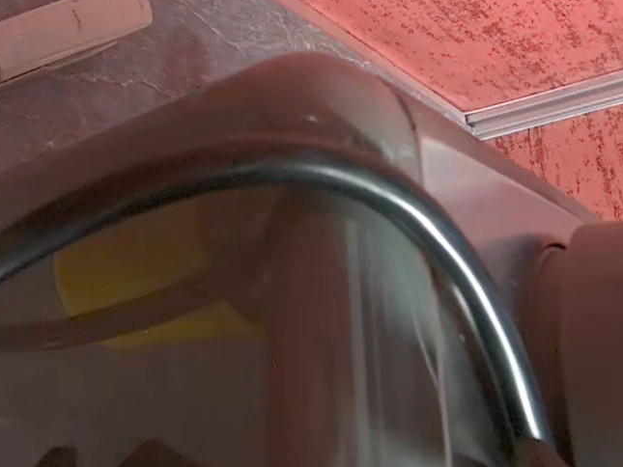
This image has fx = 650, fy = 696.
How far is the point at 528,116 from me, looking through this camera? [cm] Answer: 93
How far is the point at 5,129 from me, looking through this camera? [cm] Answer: 34
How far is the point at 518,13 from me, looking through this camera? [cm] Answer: 67
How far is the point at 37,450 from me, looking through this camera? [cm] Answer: 11
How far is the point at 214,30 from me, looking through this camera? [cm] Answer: 49
